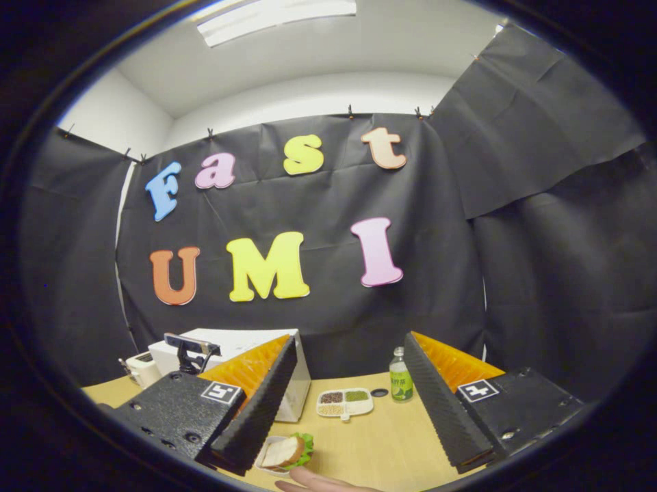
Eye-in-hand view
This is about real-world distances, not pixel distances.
Could you work out the distance between point column 406, row 120 and point column 198, row 285? That's roughly 145.1 centimetres.
Estimate the real-world distance between point column 238, row 139 and point column 202, row 178. About 30.9 centimetres.
How far apart are point column 517, row 306 and point column 467, row 348 in real space, point to point? Approximately 34.2 centimetres.
Depth difference? point column 202, row 178 vs. point column 517, row 306. Approximately 39.7 centimetres.
I'd like the distance from the camera to point column 406, row 120. Estimated at 100.5 centimetres.
Is point column 238, row 139 nearer the camera than point column 348, row 266, or is it the reverse? Point column 348, row 266, by the look of it.
